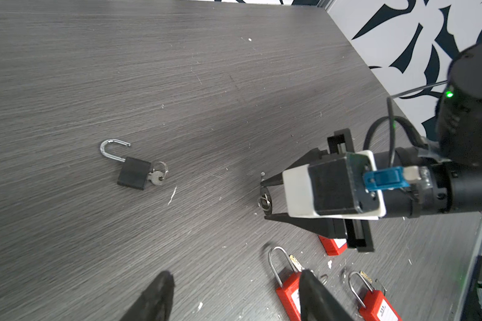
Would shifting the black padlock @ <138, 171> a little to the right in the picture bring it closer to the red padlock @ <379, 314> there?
yes
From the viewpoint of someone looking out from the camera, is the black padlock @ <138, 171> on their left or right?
left
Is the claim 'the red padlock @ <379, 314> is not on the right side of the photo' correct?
no
